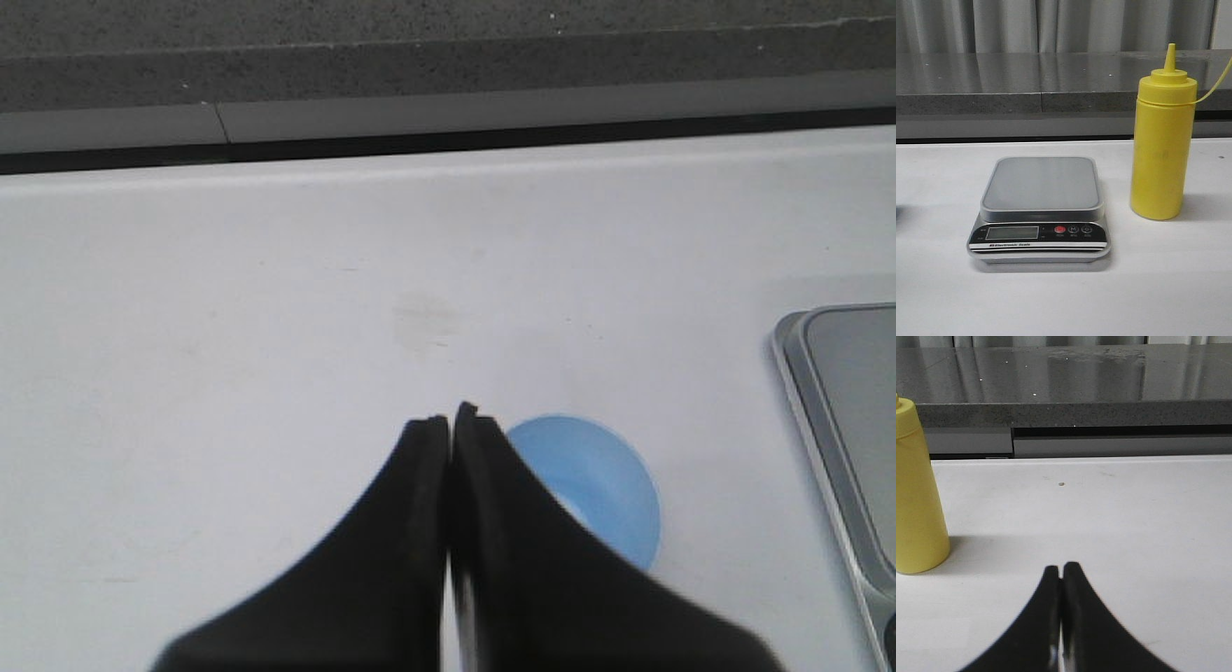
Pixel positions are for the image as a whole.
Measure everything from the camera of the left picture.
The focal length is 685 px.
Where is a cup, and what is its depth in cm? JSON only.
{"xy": [595, 485], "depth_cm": 30.2}
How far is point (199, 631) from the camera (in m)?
0.061
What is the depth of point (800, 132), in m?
0.480
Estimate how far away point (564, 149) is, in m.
0.467
